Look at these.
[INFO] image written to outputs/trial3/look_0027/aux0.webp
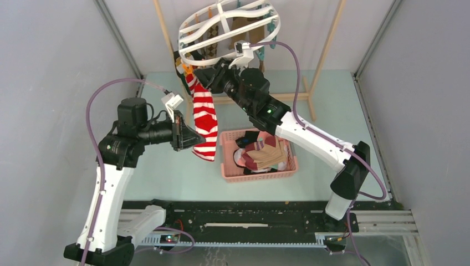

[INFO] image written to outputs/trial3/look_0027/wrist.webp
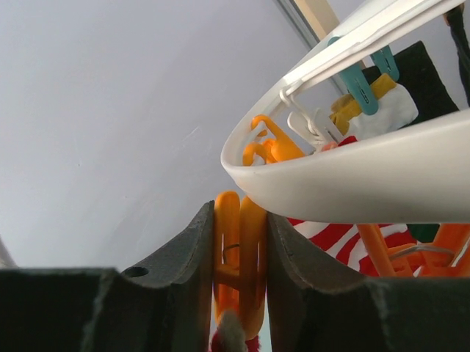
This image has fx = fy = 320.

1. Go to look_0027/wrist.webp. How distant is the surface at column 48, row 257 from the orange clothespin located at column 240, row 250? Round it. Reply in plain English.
Straight-line distance, the orange clothespin located at column 240, row 250 to the surface at column 48, row 257: 54 cm.
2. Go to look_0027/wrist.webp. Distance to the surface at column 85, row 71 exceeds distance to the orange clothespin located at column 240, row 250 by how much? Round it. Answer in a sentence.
The distance from the camera to the surface at column 85, row 71 minus the distance to the orange clothespin located at column 240, row 250 comes out to 39 cm.
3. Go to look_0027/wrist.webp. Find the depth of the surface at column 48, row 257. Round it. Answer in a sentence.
The camera is separated from the surface at column 48, row 257 by 55 cm.
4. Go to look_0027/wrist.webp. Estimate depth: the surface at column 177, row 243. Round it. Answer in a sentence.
Along the camera's viewing axis, the surface at column 177, row 243 is 10 cm out.
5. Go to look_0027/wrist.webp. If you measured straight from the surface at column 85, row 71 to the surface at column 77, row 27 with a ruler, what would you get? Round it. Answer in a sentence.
The direct distance between the surface at column 85, row 71 and the surface at column 77, row 27 works out to 6 cm.
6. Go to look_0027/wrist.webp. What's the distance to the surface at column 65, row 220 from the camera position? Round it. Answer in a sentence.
The camera depth at the surface at column 65, row 220 is 55 cm.
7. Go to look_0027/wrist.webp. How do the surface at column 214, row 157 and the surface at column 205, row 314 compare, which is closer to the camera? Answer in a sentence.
Weighing the surface at column 214, row 157 against the surface at column 205, row 314 for camera distance, the nearer is the surface at column 205, row 314.
